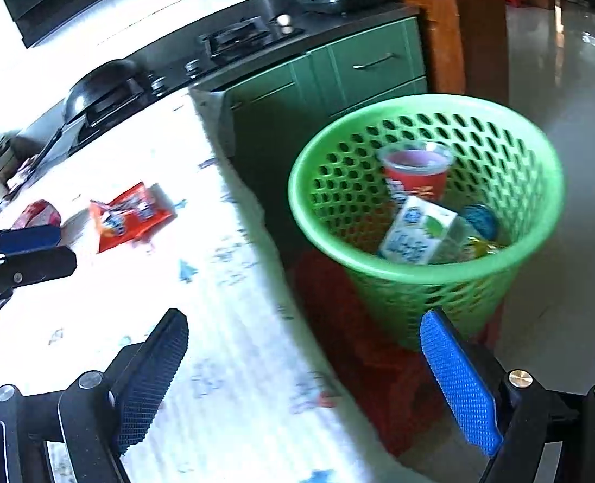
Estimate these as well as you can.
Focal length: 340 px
- From the viewpoint of this shot, is the spot at pixel (400, 222) under 70 centimetres away?
- yes
- The spot at pixel (292, 411) and the spot at pixel (442, 239): distance? Reply in plain English.
- My estimate is 22.3 centimetres.
- Distance from camera to the spot at pixel (365, 161): does it exceed 100 centimetres?
- no
- Quick check: how far is the spot at pixel (530, 158) from the spot at pixel (453, 48)? Reply in plain English.
- Best guess: 78.0 centimetres.
- Does the spot at pixel (292, 411) or the spot at pixel (453, 48) sit farther from the camera? Reply in plain English.
- That would be the spot at pixel (453, 48).
- camera to the spot at pixel (442, 239) distance pls
Reply in plain English.
- It's 30.6 centimetres away.
- depth of the spot at pixel (285, 93)
Reply in plain English.
- Roughly 82.9 centimetres from the viewpoint.
- Say whether the spot at pixel (530, 158) is located less than 20 centimetres from the camera that shot this.
- no
